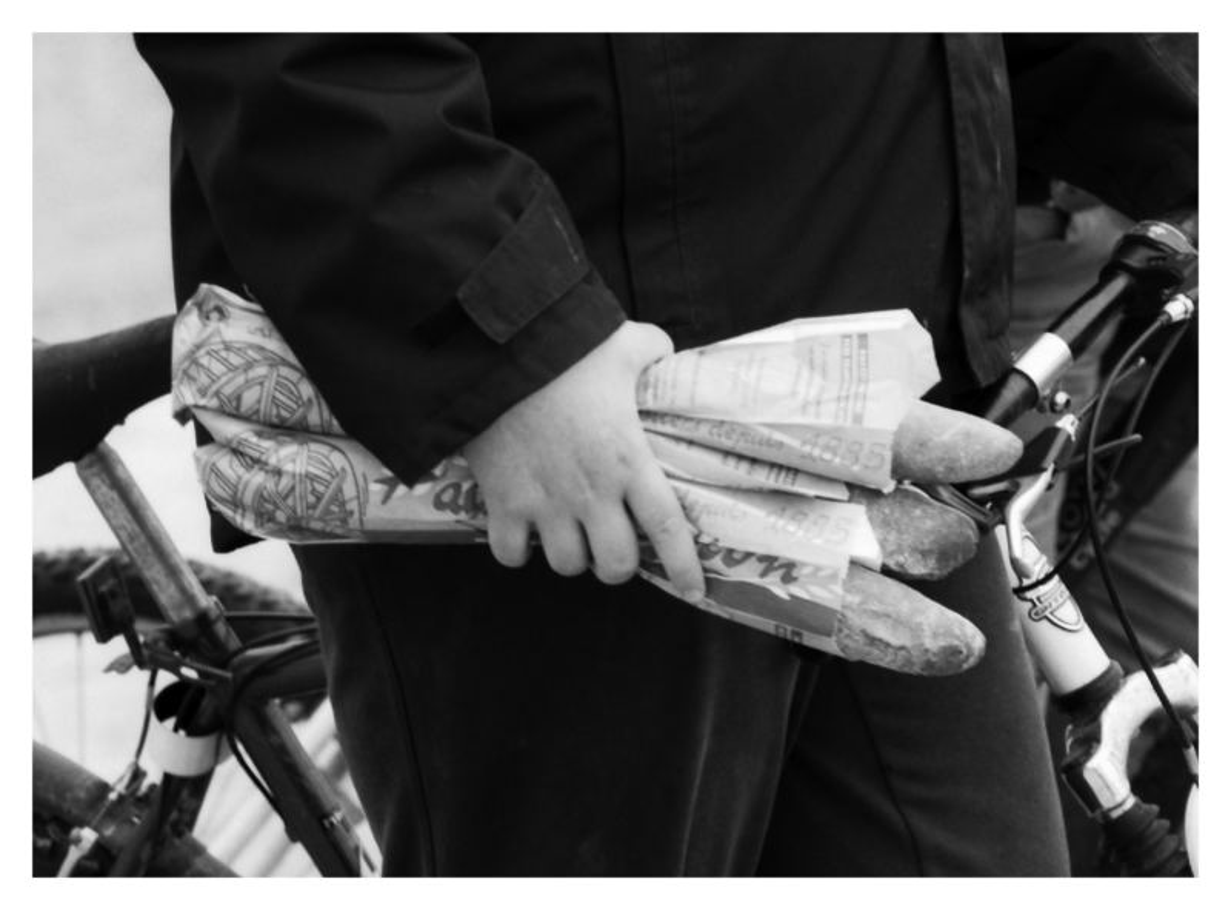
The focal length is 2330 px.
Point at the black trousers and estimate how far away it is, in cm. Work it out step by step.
Pixel: (667, 733)
Edge pixels: (334, 684), (1054, 789)
Span in pixels = √((1054 - 334)² + (789 - 684)²) = 728 px
Physical span ≈ 38.9 cm
Depth = focal length · physical span / span in pixels = 2330 · 38.9 / 728 = 124.5 cm
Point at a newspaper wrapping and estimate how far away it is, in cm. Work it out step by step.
Pixel: (690, 427)
Edge pixels: (179, 414), (887, 470)
Span in pixels = √((887 - 179)² + (470 - 414)²) = 710 px
Physical span ≈ 34.7 cm
Depth = focal length · physical span / span in pixels = 2330 · 34.7 / 710 = 113.9 cm
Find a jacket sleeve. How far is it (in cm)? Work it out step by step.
Pixel: (386, 225)
Edge pixels: (220, 36), (525, 396)
Span in pixels = √((525 - 220)² + (396 - 36)²) = 472 px
Physical span ≈ 22.3 cm
Depth = focal length · physical span / span in pixels = 2330 · 22.3 / 472 = 110.1 cm
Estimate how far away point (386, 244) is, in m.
1.090
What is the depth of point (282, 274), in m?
1.114
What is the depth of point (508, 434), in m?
1.111
